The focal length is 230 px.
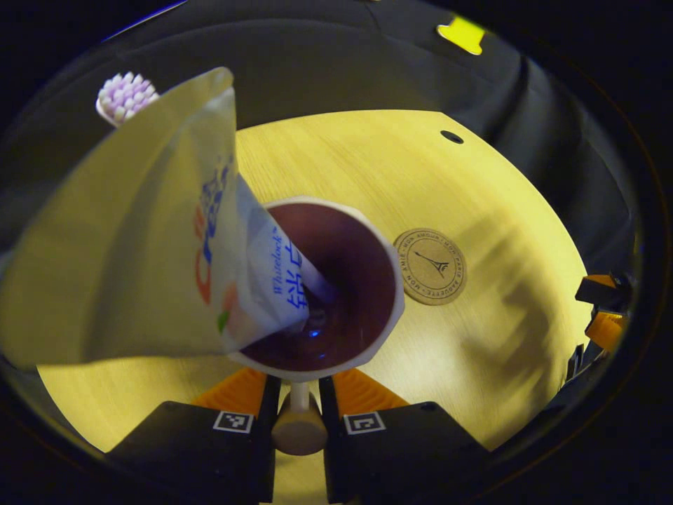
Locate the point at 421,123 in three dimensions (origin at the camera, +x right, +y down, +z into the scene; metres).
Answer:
(0.197, -0.311, 0.387)

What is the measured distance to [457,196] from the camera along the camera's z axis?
0.29 m

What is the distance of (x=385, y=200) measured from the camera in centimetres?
25.9

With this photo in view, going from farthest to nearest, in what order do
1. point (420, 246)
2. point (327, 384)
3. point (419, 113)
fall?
point (419, 113) → point (420, 246) → point (327, 384)

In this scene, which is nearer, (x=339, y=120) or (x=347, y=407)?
(x=347, y=407)

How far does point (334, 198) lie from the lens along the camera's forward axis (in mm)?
250

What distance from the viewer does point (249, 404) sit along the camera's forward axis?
0.224 feet

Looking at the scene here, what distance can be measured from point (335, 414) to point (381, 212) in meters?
0.23

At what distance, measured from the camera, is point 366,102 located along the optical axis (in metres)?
0.34

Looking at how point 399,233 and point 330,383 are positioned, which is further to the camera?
point 399,233

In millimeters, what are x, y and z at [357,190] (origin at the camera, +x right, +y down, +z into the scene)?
(26, -84, 261)

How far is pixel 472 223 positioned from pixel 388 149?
177 millimetres

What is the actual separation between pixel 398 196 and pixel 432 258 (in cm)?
9.7

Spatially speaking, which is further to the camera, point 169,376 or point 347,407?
point 169,376

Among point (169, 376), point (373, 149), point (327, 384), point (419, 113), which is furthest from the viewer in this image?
point (419, 113)

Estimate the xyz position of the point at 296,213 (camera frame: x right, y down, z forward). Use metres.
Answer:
(-0.017, -0.019, 0.096)

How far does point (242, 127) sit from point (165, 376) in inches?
15.58

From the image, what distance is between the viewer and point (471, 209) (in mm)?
280

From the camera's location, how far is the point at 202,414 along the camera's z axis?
0.05m

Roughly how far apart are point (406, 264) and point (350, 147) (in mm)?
210

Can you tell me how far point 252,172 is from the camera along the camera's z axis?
0.26 metres

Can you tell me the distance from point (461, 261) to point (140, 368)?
370 millimetres

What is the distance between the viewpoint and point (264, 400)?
0.07m
